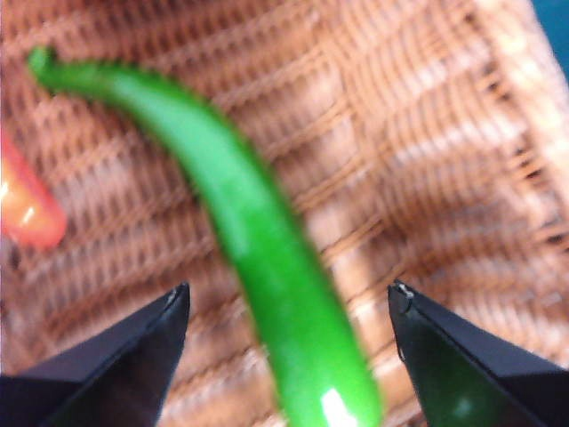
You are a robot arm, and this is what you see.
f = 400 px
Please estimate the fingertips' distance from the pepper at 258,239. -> 1 inch.
